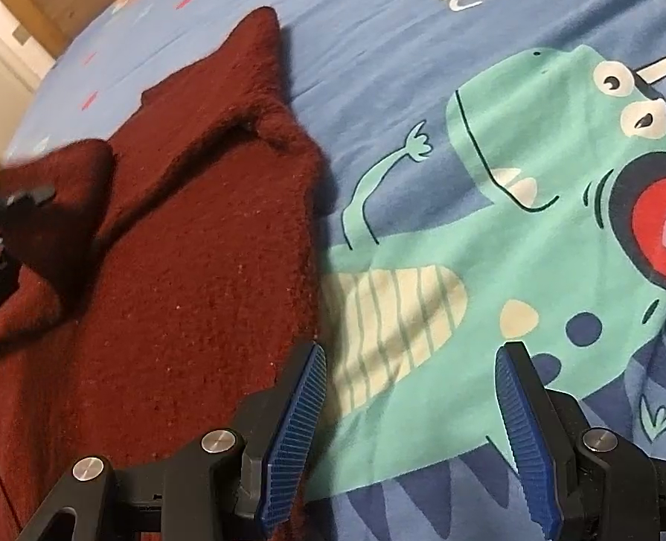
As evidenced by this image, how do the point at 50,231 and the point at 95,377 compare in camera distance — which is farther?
the point at 50,231

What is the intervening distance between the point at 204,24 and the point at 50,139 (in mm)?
417

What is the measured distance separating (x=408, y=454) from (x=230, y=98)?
0.252m

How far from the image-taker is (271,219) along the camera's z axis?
0.757 ft

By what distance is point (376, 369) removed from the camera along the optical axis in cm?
19.0

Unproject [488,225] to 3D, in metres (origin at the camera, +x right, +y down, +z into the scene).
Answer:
(0.066, -0.019, 0.189)

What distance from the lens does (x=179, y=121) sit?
0.359 m

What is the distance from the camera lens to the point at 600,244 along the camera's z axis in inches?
6.22

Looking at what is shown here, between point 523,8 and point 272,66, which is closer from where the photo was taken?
point 523,8

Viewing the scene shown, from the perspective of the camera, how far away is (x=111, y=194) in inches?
14.37

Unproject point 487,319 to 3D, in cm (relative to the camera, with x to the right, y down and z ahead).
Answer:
(6.0, 2.0, 17.4)

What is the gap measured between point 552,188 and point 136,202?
284 mm

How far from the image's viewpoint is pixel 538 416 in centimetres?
8.1

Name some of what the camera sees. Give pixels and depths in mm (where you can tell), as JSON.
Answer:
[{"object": "cuff", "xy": [59, 199]}, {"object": "dark red knit sweater", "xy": [185, 244], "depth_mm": 275}]

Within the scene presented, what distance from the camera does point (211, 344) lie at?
8.94 inches

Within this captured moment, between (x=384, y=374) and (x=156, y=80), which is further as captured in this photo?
(x=156, y=80)

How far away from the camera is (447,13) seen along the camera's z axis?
0.907ft

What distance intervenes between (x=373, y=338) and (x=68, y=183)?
0.301 m
